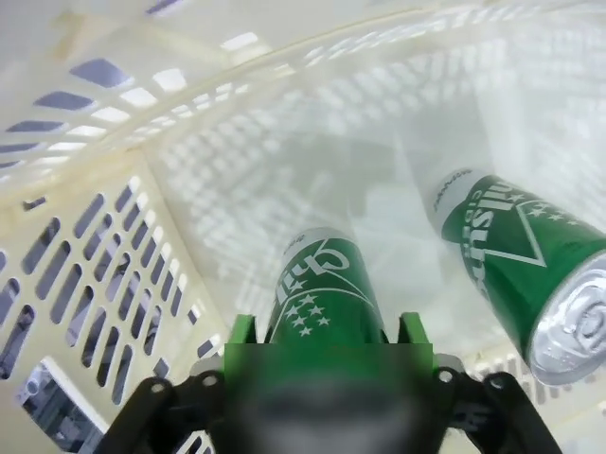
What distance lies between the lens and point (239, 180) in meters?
0.204

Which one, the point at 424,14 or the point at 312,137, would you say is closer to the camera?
the point at 424,14

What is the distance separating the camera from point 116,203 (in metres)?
0.170

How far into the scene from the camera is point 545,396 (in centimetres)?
17.2

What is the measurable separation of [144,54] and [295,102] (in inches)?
5.50

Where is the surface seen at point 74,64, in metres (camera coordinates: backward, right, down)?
(-0.042, -0.037, -0.027)

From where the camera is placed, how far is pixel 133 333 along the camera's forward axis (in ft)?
0.507

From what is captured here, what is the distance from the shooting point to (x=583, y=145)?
0.567 feet

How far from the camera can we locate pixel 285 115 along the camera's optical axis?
18.8 cm

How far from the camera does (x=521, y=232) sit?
10.7 cm

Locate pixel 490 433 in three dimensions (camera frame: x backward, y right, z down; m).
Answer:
(-0.080, 0.057, 0.060)

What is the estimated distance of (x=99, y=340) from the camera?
0.131 meters

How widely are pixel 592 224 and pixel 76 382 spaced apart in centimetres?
32.8

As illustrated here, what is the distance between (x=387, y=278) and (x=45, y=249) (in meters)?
0.197

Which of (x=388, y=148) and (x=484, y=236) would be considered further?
(x=388, y=148)

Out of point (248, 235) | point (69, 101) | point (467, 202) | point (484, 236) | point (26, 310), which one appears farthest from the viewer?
point (248, 235)

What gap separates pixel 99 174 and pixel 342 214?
14.2 cm

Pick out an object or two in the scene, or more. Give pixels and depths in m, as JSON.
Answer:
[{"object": "shopping basket", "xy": [85, 285], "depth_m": 0.133}, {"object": "green can", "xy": [328, 279], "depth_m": 0.138}]
